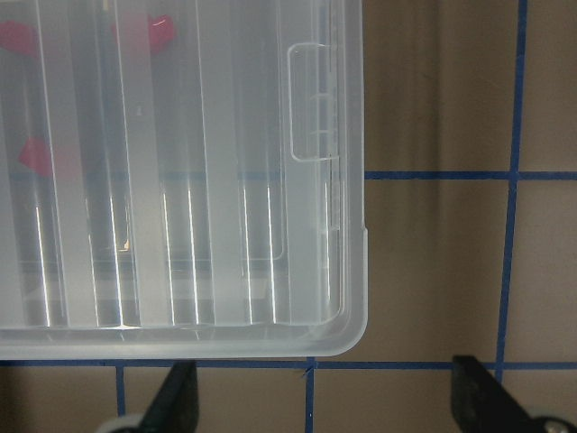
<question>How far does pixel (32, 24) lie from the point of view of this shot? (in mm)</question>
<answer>341 mm, roughly.</answer>
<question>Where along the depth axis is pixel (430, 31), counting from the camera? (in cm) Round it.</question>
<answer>Looks like 48 cm.</answer>
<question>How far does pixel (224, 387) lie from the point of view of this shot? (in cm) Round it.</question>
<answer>Roughly 54 cm from the viewpoint.</answer>
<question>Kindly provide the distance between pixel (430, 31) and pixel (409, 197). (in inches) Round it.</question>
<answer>That's roughly 8 in.</answer>
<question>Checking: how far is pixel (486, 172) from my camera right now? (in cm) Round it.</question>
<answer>50 cm from the camera.</answer>
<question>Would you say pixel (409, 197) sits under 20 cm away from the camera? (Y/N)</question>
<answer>N</answer>
